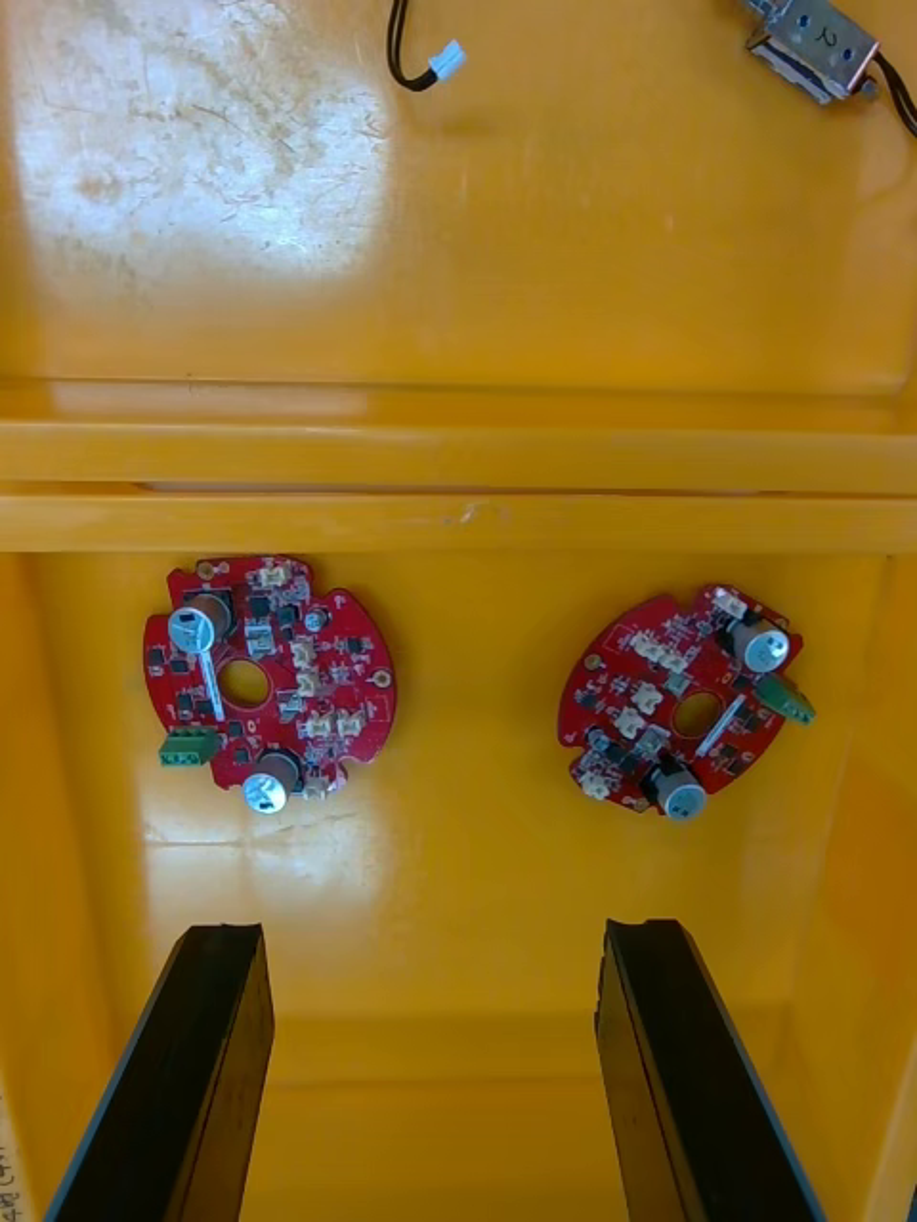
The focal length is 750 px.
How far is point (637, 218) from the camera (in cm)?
22.6
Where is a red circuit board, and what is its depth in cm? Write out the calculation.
Location: (688, 652)
Endpoints: (584, 790), (766, 608)
Size in pixels = √((766 - 584)² + (790 - 608)²) = 257 px
True size ≈ 9.2 cm
Distance = focal length × true size / size in pixels = 750 × 9.2 / 257 = 26.8 cm
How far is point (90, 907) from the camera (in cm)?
30.2
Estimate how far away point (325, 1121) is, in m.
0.33
